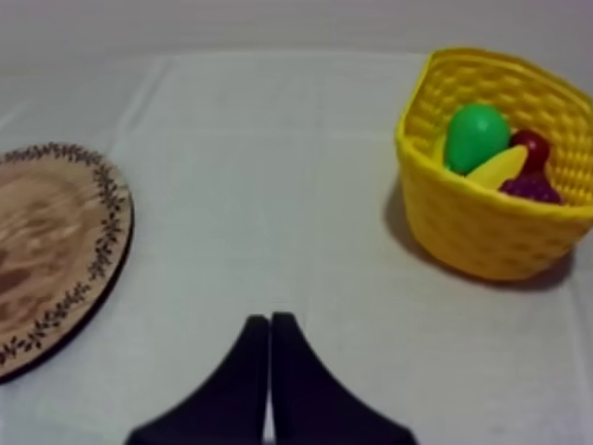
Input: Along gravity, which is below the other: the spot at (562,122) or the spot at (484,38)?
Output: The spot at (484,38).
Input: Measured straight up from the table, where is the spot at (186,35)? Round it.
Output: 2 cm.
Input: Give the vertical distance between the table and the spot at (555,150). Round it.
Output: 3 cm.
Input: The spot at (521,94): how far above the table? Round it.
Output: 7 cm.
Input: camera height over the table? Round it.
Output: 30 cm.
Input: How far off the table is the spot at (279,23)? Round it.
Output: 4 cm.
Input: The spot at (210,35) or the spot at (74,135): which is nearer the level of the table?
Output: The spot at (74,135).
